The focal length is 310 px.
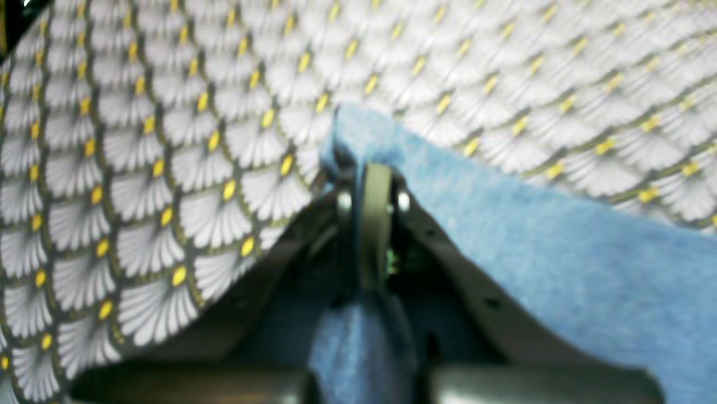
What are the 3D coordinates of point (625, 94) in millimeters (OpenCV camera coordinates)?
(136, -58, 156)

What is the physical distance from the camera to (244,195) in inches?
5.47

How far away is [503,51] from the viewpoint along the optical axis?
0.557ft

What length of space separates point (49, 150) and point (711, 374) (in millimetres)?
300

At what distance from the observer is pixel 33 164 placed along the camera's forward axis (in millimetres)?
148

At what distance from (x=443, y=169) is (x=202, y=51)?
151 mm

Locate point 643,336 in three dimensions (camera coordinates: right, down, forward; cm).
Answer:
(10.5, 4.9, 11.2)

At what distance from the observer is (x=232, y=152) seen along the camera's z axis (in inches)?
5.79

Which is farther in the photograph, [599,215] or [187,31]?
[187,31]

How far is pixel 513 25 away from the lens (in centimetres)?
17.8

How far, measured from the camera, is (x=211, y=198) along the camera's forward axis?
139 mm

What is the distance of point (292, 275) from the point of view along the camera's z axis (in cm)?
7.4

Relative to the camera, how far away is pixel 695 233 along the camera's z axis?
0.413ft

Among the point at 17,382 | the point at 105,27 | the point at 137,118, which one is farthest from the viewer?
the point at 105,27

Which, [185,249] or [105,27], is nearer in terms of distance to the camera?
[185,249]

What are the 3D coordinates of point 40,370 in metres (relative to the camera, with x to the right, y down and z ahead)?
(-0.125, 0.064, 0.114)

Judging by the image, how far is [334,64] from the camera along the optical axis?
16.8 cm

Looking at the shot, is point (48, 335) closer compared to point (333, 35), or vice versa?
point (48, 335)

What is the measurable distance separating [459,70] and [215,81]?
133 mm

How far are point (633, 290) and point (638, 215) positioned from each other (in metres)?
0.034

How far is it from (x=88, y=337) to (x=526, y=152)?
20.3cm

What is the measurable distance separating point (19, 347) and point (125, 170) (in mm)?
81

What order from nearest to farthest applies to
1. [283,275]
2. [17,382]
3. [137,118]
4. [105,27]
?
1. [283,275]
2. [17,382]
3. [137,118]
4. [105,27]
